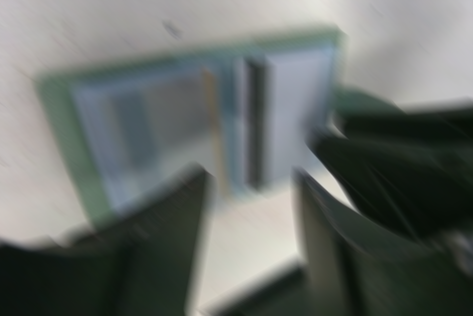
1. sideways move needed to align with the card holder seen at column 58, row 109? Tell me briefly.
About 8.4 centimetres to the left, I think.
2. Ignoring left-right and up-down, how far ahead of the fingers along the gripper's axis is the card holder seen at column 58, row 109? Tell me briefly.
1.7 centimetres from the fingertips.
